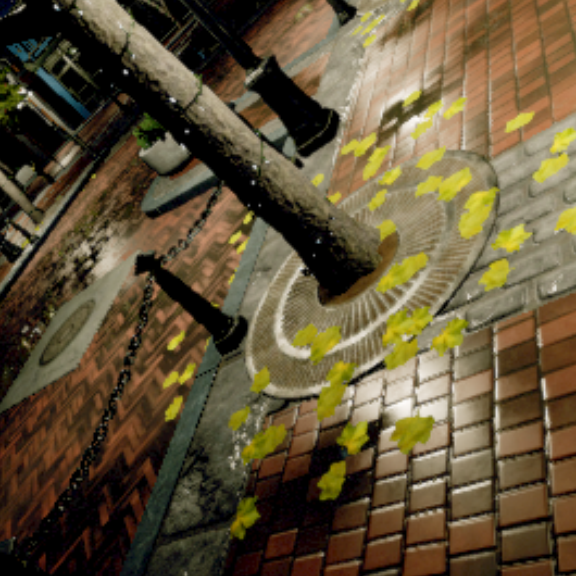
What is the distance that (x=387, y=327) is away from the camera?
3513mm

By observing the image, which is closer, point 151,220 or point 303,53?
point 303,53

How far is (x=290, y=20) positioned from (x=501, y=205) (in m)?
9.88

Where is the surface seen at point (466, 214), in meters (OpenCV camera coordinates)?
(0.92, -0.39, 3.69)

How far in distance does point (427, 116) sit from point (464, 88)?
313 mm

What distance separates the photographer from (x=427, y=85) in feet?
17.5

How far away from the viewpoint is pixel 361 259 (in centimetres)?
400

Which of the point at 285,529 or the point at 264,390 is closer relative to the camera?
the point at 285,529

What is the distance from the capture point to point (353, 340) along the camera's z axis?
3.68m

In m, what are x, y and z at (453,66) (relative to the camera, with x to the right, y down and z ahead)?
(1.23, -1.67, 5.24)

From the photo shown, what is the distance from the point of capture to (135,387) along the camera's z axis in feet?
19.3

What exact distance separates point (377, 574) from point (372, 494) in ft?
1.15

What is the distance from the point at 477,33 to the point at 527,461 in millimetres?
3868

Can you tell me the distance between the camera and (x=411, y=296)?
11.7 ft

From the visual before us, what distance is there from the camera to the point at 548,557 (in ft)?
7.24

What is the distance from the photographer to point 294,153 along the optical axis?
6518 millimetres

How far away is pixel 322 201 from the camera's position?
393 cm

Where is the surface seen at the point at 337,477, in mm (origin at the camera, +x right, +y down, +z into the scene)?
(207, 809, 3054)

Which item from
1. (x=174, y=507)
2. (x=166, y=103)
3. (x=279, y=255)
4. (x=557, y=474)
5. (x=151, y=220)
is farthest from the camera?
(x=151, y=220)

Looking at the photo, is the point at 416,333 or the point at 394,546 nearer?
the point at 394,546

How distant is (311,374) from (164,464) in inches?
47.1

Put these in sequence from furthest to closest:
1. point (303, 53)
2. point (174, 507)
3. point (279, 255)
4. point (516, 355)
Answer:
point (303, 53) > point (279, 255) > point (174, 507) > point (516, 355)

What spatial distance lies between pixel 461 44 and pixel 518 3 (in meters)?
0.48
